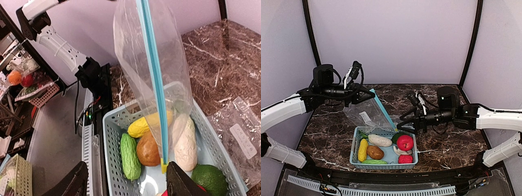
Operator: Give the distance from the end effector fingertips to the corn located at 140,127. I need it in centimetres.
Robot: 23.3 cm
